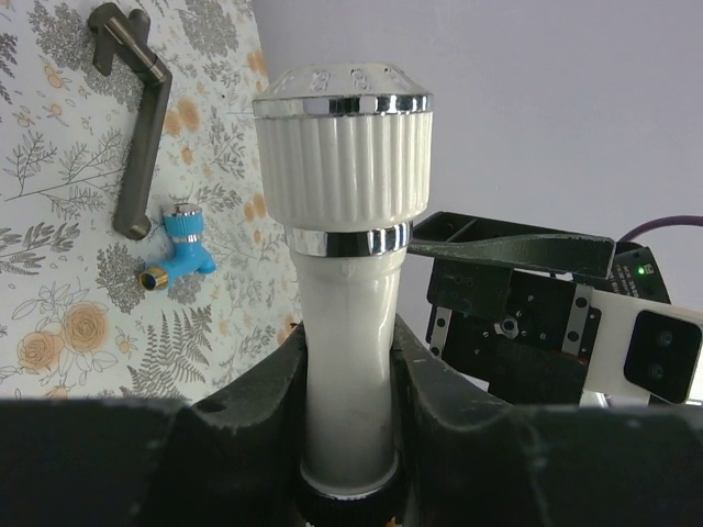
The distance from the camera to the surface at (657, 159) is 710 millimeters.
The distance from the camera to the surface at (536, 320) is 264 millimeters.
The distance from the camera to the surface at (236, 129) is 622 millimeters.
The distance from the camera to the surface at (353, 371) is 100 millimeters.
